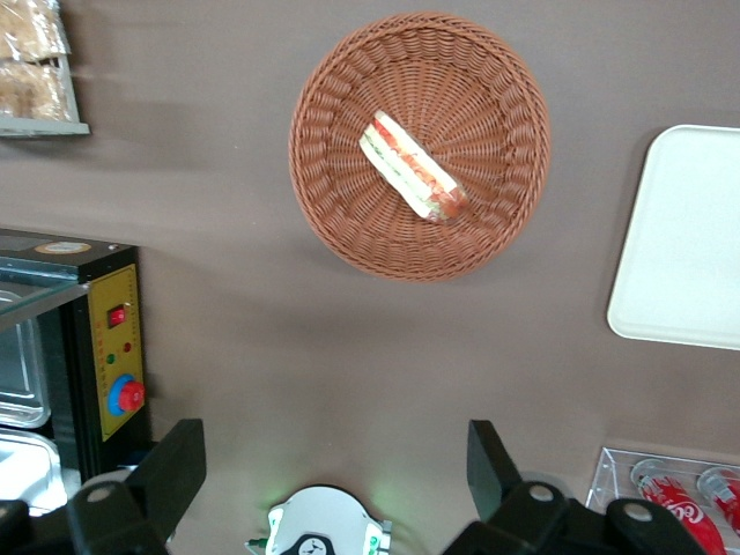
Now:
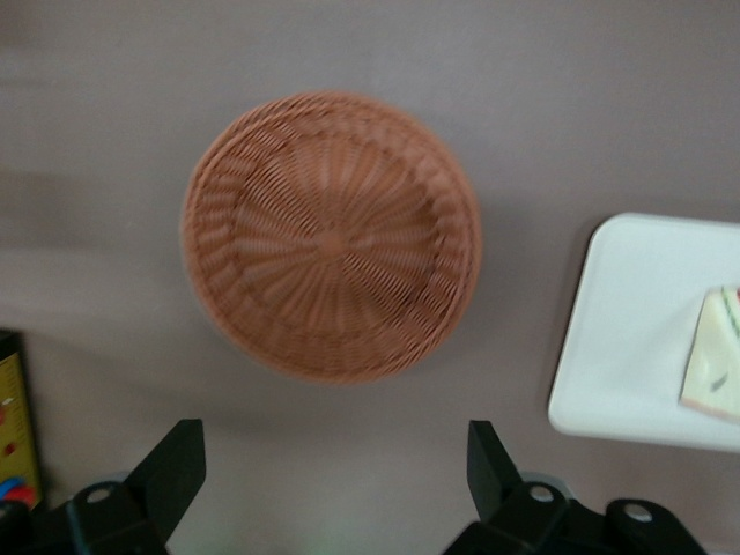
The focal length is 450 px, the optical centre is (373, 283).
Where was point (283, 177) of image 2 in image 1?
[374, 97]
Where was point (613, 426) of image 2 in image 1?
[669, 332]
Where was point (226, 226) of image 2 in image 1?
[324, 141]
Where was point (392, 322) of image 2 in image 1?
[466, 229]
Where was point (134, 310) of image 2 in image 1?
[236, 225]
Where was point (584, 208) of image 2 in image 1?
[642, 120]
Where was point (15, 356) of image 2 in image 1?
[132, 267]
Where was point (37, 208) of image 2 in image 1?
[160, 134]
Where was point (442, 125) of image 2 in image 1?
[514, 47]
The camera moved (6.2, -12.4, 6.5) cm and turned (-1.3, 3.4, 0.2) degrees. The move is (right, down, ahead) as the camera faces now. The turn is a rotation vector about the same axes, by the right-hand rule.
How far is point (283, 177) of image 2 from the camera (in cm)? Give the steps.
Match in image 1: (374, 97)
Lens distortion: small
Without the rotation = (374, 97) rotated by (1.3, -3.4, -0.2) degrees = (346, 85)
Disparity in y = 85 − 177 = -92 px
Pixels from centre = 85 − 283 = -198 px
Depth = (focal length × move down − pixels from centre × move ahead) / disparity = (450 × (-12.4) − (-198) × 6.5) / (-92) = (-5580 − (-1287)) / (-92) = -4293 / (-92) = 46.7 cm
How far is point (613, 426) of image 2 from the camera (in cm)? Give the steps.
Match in image 1: (669, 332)
Lens distortion: small
Without the rotation = (669, 332) rotated by (1.3, -3.4, -0.2) degrees = (632, 319)
Disparity in y = 319 − 426 = -107 px
Pixels from centre = 319 − 283 = 36 px
Depth = (focal length × move down − pixels from centre × move ahead) / disparity = (450 × (-12.4) − 36 × 6.5) / (-107) = (-5580 − 234) / (-107) = -5814 / (-107) = 54.3 cm
